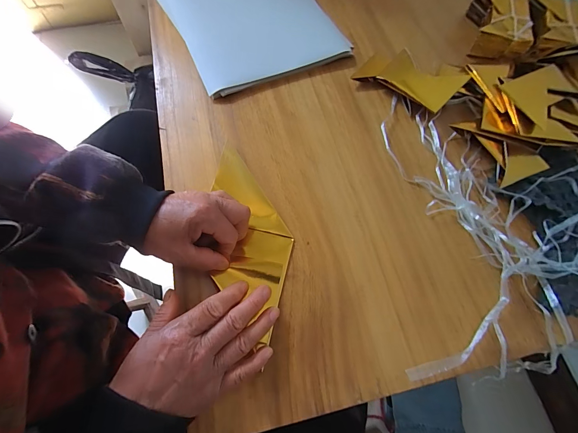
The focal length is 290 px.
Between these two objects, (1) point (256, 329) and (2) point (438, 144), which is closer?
(1) point (256, 329)

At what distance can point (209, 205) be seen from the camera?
0.911 ft

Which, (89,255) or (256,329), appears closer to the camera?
(256,329)

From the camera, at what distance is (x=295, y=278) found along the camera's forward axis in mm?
312

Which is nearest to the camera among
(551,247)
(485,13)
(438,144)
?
(551,247)

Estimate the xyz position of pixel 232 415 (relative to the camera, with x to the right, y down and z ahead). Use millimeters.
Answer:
(-51, 178, 263)

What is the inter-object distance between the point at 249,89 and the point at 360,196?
0.694 feet

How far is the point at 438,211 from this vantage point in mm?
344

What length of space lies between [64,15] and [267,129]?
109.8 cm

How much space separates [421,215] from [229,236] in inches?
8.74

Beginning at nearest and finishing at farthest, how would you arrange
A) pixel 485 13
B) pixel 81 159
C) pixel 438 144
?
pixel 81 159
pixel 438 144
pixel 485 13

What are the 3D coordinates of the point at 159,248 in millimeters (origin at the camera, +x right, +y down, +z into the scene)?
(-119, 29, 268)

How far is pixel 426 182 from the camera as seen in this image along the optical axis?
35.8 cm

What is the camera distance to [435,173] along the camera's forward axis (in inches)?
14.29

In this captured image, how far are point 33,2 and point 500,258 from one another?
142.7cm

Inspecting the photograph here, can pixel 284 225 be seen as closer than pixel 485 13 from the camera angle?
Yes

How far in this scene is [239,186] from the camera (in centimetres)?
35.5

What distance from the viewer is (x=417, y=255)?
32.7 centimetres

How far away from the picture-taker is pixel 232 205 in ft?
0.980

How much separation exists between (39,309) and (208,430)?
0.591ft

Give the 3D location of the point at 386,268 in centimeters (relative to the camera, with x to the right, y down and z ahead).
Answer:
(10.7, 5.7, 32.0)

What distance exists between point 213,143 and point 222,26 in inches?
10.47

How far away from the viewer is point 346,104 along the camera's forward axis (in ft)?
1.327
